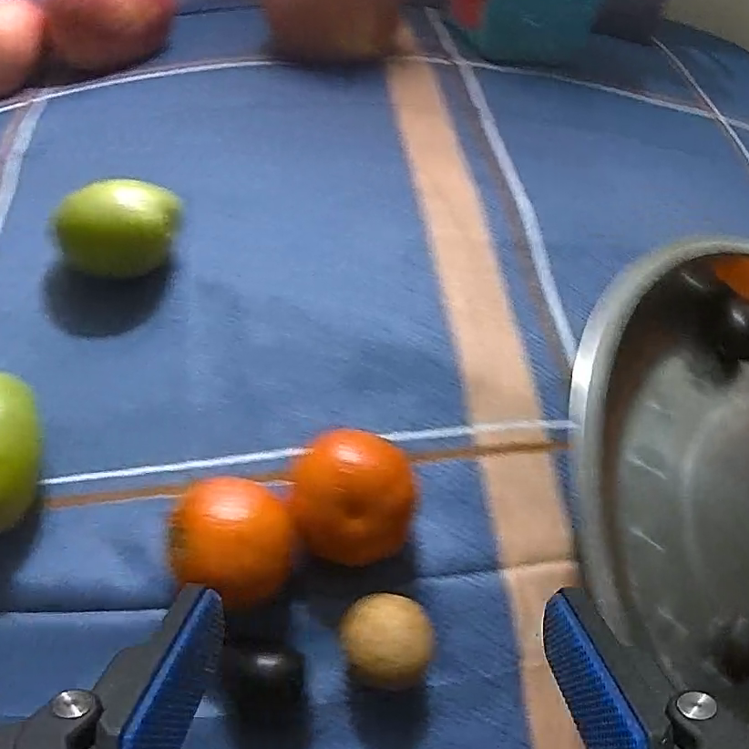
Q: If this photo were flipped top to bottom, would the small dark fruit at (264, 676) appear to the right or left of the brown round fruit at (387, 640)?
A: left
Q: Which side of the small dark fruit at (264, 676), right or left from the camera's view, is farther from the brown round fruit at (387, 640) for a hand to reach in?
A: left
